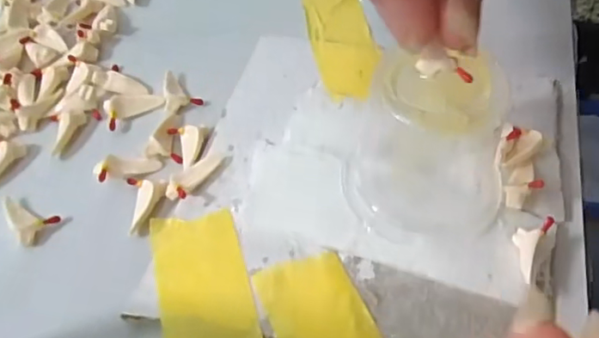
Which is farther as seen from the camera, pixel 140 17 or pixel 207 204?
pixel 140 17

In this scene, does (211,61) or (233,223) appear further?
(211,61)

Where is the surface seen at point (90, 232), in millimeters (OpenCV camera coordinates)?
(-52, 16, 145)

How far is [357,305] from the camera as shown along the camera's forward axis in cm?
12.4

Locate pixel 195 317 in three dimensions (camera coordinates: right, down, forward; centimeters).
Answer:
(-2.2, 3.2, 12.5)

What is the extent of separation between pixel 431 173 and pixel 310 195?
31 millimetres

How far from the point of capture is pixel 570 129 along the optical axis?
154 mm

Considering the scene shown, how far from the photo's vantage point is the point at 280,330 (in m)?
0.122

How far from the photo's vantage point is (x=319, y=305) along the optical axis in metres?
0.125

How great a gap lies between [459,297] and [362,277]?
0.022 m

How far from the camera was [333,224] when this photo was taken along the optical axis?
134 mm

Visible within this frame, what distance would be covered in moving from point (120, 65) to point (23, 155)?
39 millimetres

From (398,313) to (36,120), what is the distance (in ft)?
0.373

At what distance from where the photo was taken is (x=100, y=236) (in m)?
0.144

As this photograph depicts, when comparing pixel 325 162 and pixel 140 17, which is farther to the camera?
pixel 140 17

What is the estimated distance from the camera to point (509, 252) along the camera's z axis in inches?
5.00

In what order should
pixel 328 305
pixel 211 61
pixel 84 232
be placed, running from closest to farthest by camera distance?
pixel 328 305 → pixel 84 232 → pixel 211 61

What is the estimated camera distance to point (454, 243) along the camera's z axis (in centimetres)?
12.8

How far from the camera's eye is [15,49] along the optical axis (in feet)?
0.595

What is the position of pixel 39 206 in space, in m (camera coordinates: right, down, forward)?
(-0.066, 0.010, 0.150)

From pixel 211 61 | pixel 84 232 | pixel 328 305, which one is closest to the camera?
pixel 328 305
